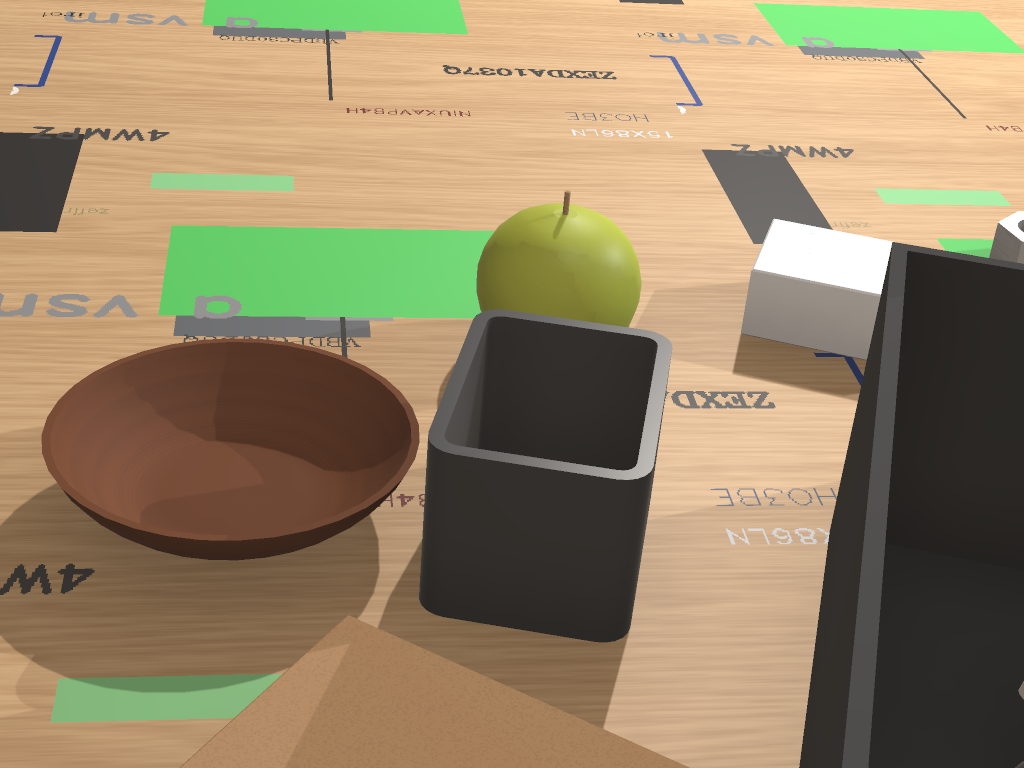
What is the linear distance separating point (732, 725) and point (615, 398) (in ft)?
0.462

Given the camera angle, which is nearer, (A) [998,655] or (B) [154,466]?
(A) [998,655]

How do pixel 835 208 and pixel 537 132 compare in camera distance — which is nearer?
pixel 835 208

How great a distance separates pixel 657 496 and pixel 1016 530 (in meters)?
0.131

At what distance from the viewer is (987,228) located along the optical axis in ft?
2.783

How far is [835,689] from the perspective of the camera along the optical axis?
0.386 m

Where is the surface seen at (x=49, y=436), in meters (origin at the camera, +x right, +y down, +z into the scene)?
(-0.162, 0.018, 0.559)

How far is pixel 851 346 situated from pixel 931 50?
0.463 meters

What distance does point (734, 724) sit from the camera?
1.652 ft

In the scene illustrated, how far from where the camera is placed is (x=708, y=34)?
1.094 meters

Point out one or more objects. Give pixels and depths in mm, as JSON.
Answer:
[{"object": "bowl", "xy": [230, 446], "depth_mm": 610}]

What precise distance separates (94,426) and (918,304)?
298 mm

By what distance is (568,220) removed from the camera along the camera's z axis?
0.663 m

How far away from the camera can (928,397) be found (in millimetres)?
556

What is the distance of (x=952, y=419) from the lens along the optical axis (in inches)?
21.96

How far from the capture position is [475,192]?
839mm

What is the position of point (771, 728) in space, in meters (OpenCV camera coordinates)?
(0.082, 0.108, 0.503)

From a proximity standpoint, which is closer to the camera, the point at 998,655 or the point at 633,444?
the point at 998,655
